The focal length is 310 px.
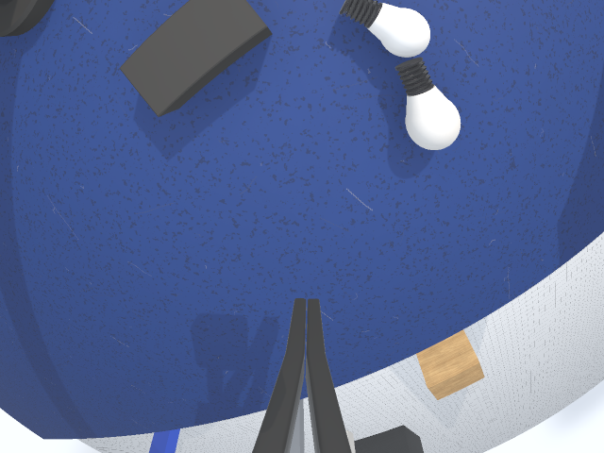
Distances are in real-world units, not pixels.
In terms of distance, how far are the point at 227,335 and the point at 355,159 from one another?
187 mm

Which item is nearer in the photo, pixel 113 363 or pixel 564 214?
pixel 564 214

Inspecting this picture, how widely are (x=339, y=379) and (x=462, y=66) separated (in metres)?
0.305

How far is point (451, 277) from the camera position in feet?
0.755

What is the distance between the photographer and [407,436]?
5.785 ft

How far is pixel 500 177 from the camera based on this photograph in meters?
0.187

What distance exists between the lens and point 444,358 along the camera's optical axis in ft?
4.016

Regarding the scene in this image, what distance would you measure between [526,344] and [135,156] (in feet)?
6.932

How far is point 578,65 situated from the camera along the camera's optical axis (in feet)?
0.458

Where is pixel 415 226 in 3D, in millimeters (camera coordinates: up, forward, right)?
(0, 205, 80)

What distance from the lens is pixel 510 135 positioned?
0.171m

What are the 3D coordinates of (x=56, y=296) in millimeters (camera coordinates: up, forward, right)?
(-74, 241, -257)

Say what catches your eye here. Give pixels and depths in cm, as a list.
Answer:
- bulb (391, 25): 12.3 cm
- block (192, 51): 12.1 cm

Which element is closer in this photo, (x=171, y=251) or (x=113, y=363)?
(x=171, y=251)

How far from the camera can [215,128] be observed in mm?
171

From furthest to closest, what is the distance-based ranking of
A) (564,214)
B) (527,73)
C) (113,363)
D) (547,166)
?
1. (113,363)
2. (564,214)
3. (547,166)
4. (527,73)

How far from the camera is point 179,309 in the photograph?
24.2 cm

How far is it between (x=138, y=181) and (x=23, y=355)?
431mm
